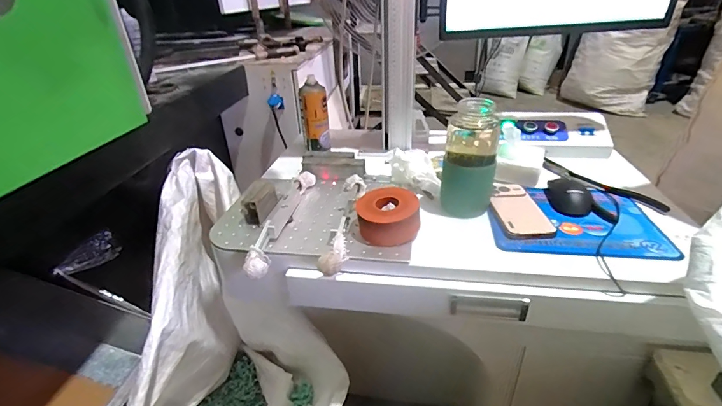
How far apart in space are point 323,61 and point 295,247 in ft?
4.71

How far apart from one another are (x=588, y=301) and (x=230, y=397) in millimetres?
912

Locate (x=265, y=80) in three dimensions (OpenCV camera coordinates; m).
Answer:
(-0.376, -0.484, 1.481)

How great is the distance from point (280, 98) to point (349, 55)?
127.2 cm

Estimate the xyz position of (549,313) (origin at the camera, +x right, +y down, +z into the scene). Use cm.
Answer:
(26.5, 15.5, 52.6)

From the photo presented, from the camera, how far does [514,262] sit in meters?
0.55

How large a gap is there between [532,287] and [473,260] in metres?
0.09

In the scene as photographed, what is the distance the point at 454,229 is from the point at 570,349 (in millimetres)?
245

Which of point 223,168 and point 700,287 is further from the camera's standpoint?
point 223,168

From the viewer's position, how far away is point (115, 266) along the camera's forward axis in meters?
0.96

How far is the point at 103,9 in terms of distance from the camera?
2.716 feet

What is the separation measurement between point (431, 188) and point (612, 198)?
0.32m

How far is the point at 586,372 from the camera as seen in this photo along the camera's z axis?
1.912 ft

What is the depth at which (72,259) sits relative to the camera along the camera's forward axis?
854mm

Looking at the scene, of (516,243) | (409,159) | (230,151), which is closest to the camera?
(516,243)

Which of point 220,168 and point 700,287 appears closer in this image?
point 700,287

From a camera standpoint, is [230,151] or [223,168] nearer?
[223,168]

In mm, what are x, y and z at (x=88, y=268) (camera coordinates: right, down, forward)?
(-657, 159, 903)

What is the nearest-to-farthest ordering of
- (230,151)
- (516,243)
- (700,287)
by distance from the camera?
(700,287), (516,243), (230,151)

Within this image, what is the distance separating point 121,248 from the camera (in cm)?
95.8

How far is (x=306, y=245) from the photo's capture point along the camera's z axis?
58.6cm

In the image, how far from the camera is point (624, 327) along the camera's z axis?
52.2 centimetres

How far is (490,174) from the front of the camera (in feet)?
2.02
